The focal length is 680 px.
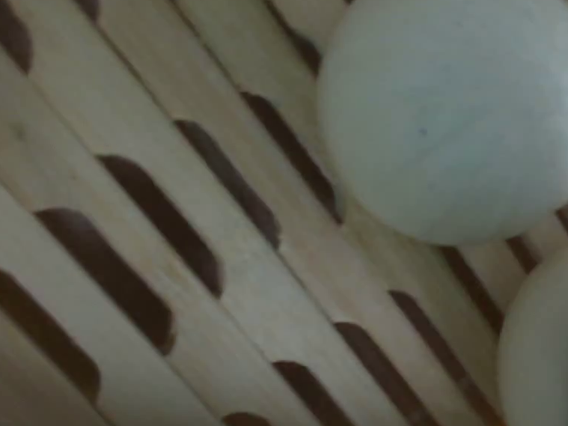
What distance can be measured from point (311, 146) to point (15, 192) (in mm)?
52

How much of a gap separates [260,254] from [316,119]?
0.092 ft

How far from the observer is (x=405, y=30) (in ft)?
0.39

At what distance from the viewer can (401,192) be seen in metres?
0.12

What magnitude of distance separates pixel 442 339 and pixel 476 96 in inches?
2.08

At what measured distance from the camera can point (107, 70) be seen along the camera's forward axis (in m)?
0.12

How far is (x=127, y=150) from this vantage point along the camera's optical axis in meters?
0.12

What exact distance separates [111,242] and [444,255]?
6.5 cm

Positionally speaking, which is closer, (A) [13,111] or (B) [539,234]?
(A) [13,111]

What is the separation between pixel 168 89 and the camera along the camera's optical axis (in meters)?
0.13

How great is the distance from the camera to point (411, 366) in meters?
0.14

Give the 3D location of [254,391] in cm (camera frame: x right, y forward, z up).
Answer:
(-0.5, 13.1, -3.4)

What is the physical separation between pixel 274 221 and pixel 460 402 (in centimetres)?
5.6

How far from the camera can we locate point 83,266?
124mm

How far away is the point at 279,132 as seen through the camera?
0.428 feet

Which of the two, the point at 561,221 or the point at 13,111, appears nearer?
the point at 13,111

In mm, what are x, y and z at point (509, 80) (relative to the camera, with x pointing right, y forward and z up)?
(40, 117, 24)

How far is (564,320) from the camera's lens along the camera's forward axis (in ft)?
0.39

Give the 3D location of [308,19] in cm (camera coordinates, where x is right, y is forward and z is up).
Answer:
(0.5, 13.0, 3.7)
